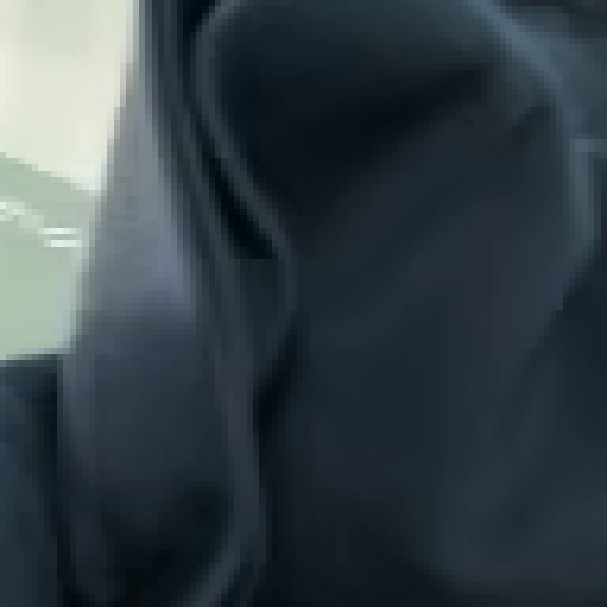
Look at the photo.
(1) What distance separates the spot at pixel (x=85, y=41) from the camera (meters)?
Solution: approximately 0.463 m
(2) How far does the spot at pixel (x=53, y=249) lie from the point of view of this shot (meters)?
Solution: approximately 0.480 m
(3) Using depth, how far is the spot at pixel (x=28, y=281) from the spot at pixel (x=72, y=218) (meters)?
Solution: approximately 0.034 m
(4) Depth to the spot at pixel (x=22, y=338), please. Answer in meters.
Solution: approximately 0.498 m
